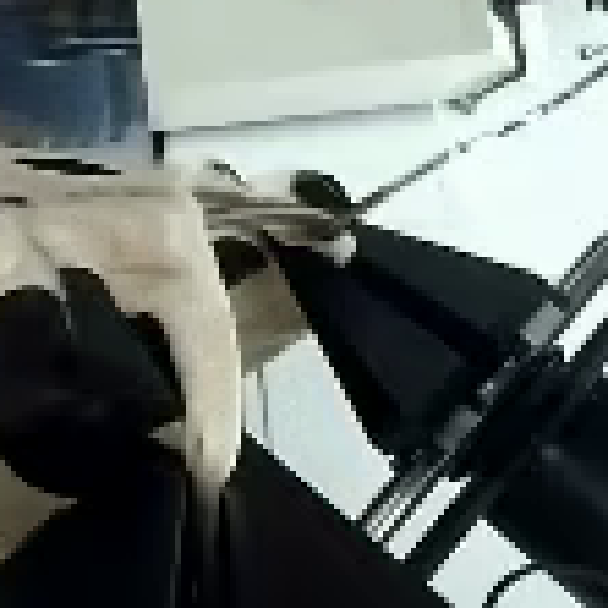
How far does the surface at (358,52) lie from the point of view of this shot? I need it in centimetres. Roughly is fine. 180
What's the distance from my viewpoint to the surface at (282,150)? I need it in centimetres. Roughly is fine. 256
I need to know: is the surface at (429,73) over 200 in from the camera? no
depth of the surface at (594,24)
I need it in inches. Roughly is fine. 96
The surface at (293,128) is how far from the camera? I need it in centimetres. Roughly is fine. 255
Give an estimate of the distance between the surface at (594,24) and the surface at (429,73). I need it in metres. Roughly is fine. 0.62
